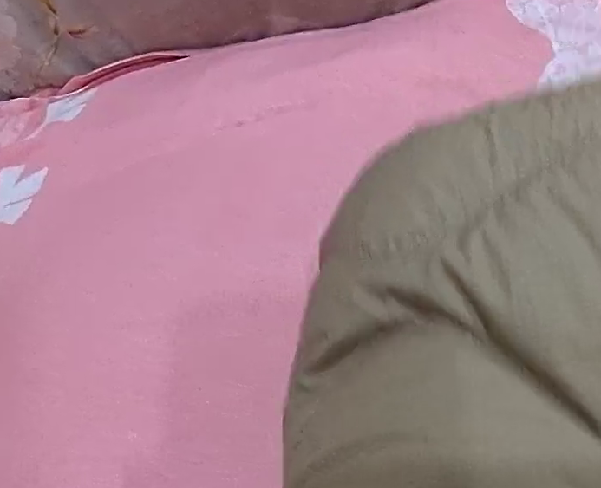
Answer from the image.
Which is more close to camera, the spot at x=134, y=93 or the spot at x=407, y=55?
the spot at x=407, y=55

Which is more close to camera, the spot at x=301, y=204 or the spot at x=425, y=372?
the spot at x=425, y=372

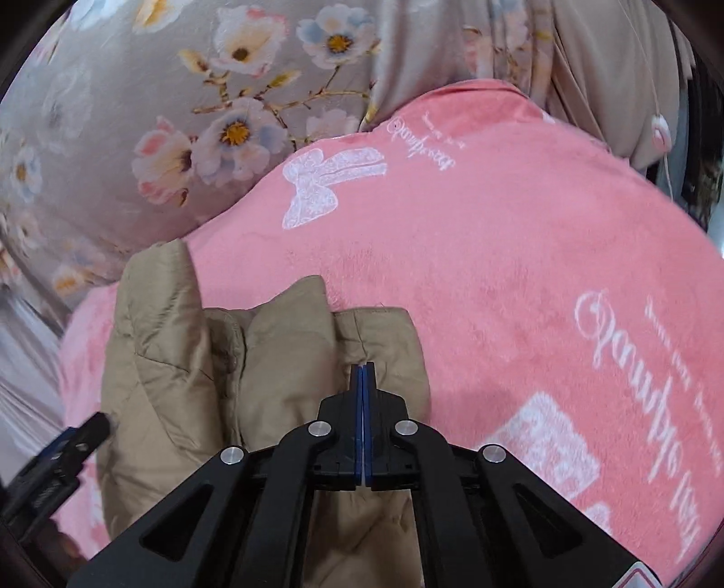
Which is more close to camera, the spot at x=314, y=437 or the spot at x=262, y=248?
the spot at x=314, y=437

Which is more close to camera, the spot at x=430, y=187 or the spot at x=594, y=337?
the spot at x=594, y=337

